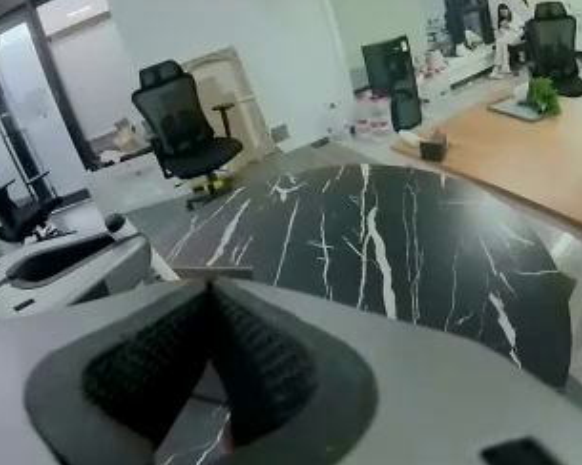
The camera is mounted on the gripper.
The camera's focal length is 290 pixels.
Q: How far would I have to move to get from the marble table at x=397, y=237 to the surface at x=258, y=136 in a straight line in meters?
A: 2.78
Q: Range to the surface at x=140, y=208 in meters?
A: 2.75
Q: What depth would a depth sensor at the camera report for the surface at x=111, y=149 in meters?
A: 2.80
